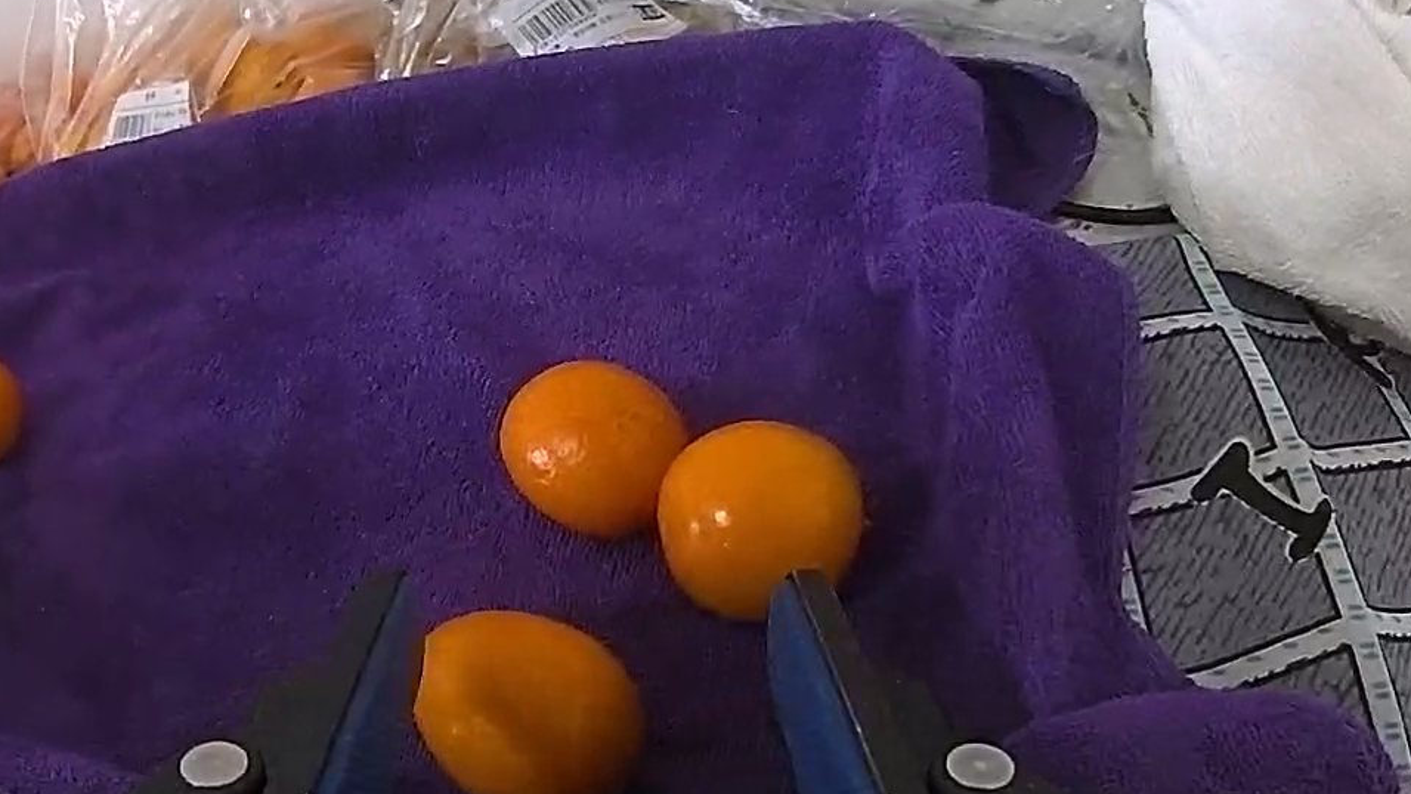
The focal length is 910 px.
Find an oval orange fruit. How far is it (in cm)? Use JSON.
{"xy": [590, 438], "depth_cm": 16.1}
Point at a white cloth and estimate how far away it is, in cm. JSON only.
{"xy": [1361, 144], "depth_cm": 13.2}
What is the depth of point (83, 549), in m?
0.202
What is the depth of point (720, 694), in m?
0.146
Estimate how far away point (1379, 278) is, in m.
0.135
